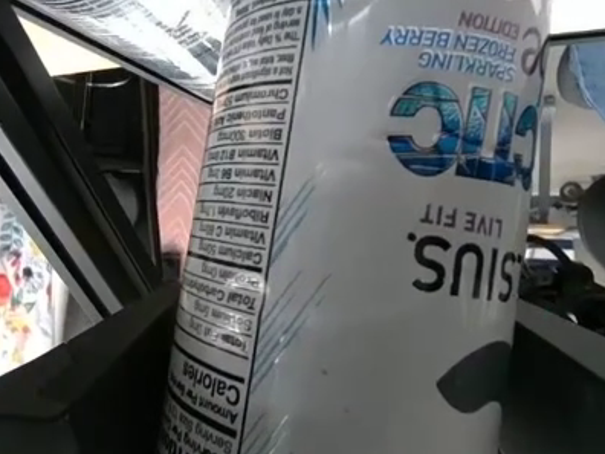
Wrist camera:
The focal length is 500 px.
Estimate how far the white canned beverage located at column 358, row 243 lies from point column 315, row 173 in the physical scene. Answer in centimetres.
1.2
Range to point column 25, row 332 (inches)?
109.4
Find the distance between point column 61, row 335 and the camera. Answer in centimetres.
260.6
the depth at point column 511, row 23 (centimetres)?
7.4
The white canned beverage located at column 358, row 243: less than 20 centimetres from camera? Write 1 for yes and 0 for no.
1
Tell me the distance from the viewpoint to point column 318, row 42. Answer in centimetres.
7.2
